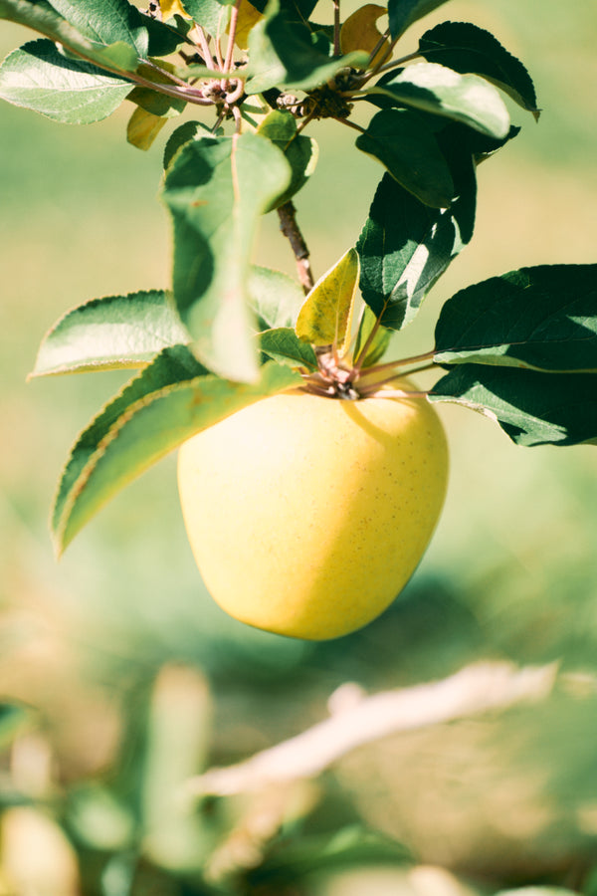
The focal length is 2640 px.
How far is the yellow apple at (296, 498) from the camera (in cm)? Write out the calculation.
Endpoints: (177, 488), (447, 488)
Actual span ≈ 6.7 cm
Span in the image = 447 - 177 = 270 px
Distance from the camera = focal length × actual span / span in the image = 2640 × 6.7 / 270 = 65.5 cm
